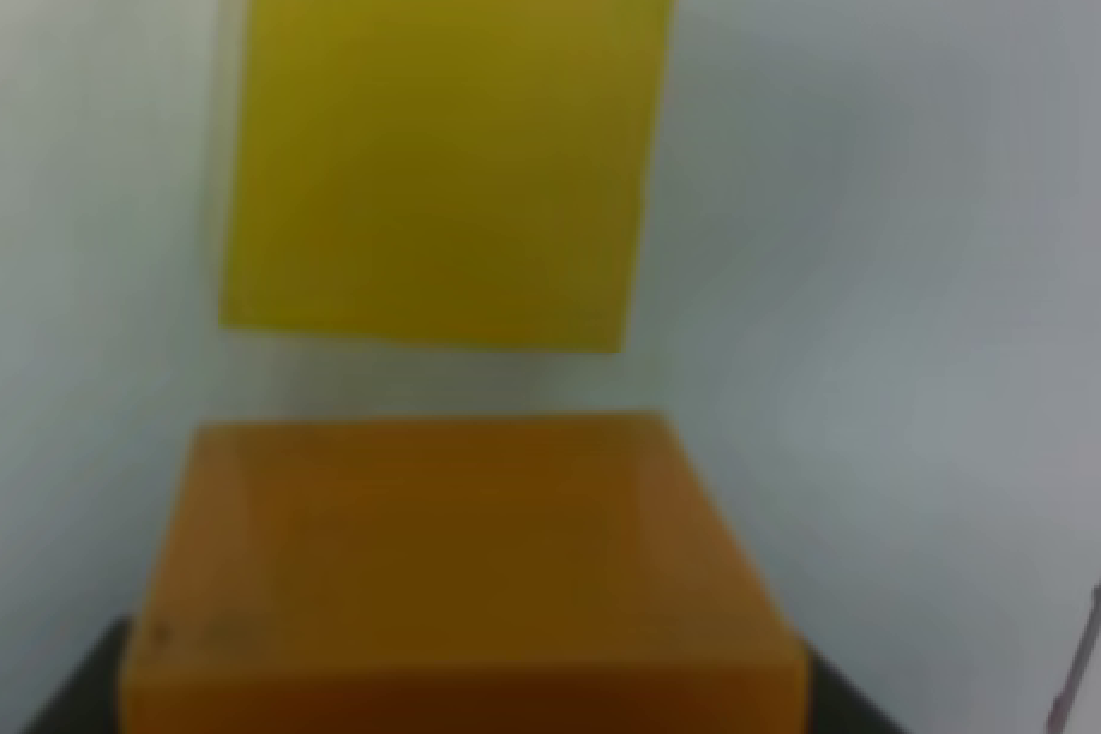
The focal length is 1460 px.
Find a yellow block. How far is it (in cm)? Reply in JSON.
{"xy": [454, 75], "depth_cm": 13.6}
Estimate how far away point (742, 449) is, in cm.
19.2
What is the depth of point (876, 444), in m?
0.19
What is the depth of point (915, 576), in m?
0.20
